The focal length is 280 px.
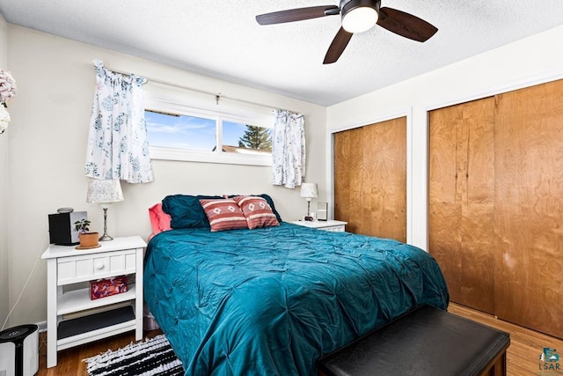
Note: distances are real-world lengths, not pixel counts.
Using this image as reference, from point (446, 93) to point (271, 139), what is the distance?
206 cm

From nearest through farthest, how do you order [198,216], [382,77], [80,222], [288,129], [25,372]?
1. [25,372]
2. [80,222]
3. [198,216]
4. [382,77]
5. [288,129]

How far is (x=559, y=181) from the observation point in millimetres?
2170

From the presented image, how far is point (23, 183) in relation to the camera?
2.18 m

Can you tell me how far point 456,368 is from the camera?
1.07 metres

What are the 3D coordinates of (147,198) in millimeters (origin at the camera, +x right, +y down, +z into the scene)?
(-1329, 105, 2727)

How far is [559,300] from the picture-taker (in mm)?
2158

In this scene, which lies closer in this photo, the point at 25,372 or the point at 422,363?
the point at 422,363

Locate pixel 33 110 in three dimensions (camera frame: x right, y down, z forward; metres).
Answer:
(-2.00, -0.62, 2.22)

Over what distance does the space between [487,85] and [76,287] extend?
408cm

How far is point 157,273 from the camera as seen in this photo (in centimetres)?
203

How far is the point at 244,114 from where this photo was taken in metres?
3.44

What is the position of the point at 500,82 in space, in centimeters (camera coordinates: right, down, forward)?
(198, -95, 248)

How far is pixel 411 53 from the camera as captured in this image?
2609mm

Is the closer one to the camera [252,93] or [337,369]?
[337,369]

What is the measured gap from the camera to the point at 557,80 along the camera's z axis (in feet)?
7.19

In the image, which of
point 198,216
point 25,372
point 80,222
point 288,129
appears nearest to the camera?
point 25,372

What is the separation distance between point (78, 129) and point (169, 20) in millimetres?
1231

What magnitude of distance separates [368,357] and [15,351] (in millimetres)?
1954

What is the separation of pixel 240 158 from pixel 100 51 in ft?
5.52

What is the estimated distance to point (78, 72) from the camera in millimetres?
2402

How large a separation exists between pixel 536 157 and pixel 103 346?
12.3 ft

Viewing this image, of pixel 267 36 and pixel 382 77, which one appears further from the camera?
pixel 382 77
